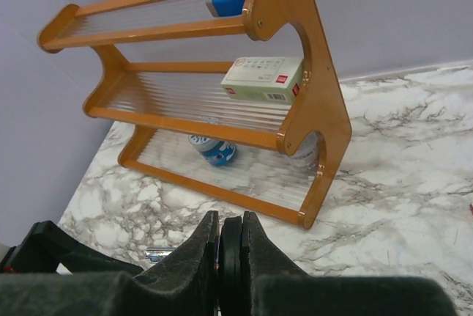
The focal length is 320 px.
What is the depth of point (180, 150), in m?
0.713
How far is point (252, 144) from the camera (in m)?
0.404
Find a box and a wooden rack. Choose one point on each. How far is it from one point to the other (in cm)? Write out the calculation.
Box: at (262, 78), depth ≈ 40.8 cm
Wooden rack: at (315, 115), depth ≈ 41.5 cm
Difference in the image plane ≈ 8.4 cm
Depth difference = 41.5 − 40.8 = 0.7 cm
Straight-line distance = √(difference in the image plane² + depth difference²) = √(8.4² + 0.7²) = 8.4 cm
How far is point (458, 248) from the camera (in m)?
0.382
